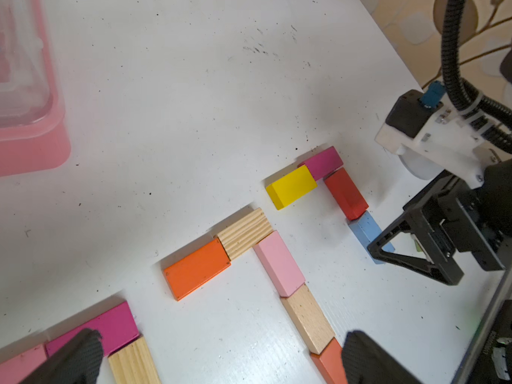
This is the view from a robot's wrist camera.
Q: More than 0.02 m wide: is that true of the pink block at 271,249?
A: yes
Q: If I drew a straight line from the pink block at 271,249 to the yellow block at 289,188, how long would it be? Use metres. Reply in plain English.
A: That's roughly 0.074 m.
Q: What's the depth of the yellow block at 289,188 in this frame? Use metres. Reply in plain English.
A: It's about 0.297 m away.
